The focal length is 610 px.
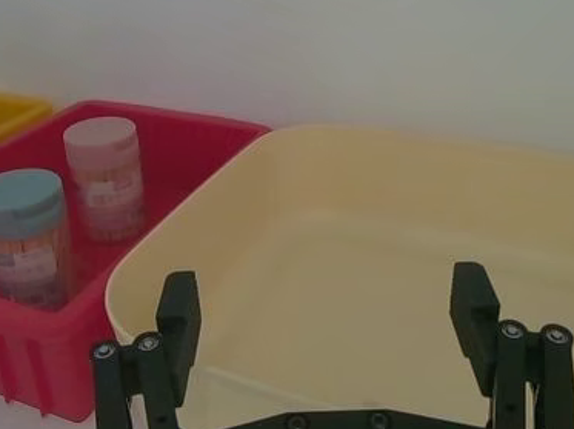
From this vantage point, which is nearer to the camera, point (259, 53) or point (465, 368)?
point (465, 368)

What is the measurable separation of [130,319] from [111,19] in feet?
0.958

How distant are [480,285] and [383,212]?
28.9 cm

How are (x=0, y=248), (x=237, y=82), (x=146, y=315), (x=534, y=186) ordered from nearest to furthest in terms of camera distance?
(x=146, y=315) < (x=0, y=248) < (x=534, y=186) < (x=237, y=82)

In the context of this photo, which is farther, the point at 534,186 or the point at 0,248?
the point at 534,186

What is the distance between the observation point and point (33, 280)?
0.357 m

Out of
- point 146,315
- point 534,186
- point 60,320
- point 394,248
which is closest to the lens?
point 60,320

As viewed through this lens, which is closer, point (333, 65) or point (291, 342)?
point (291, 342)

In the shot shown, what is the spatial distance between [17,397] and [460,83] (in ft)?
1.103

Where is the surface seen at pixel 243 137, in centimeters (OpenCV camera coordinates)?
(-3.3, -5.9, 46.0)

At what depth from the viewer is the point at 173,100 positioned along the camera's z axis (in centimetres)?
49.9

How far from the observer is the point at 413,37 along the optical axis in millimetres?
412

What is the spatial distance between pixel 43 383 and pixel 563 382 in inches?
9.96

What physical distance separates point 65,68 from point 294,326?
30.7 cm

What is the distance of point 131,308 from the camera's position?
29.1cm

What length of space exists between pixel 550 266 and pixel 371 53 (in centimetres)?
19.3

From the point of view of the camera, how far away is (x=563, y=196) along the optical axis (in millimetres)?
405

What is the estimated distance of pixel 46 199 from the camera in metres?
0.342

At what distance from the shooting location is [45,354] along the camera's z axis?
0.957 feet

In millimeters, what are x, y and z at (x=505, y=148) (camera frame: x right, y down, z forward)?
(150, -45, 409)

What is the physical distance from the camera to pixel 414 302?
394 mm

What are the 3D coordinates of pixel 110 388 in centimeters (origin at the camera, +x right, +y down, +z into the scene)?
(-4.1, 4.0, 14.4)

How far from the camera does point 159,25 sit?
46.9cm
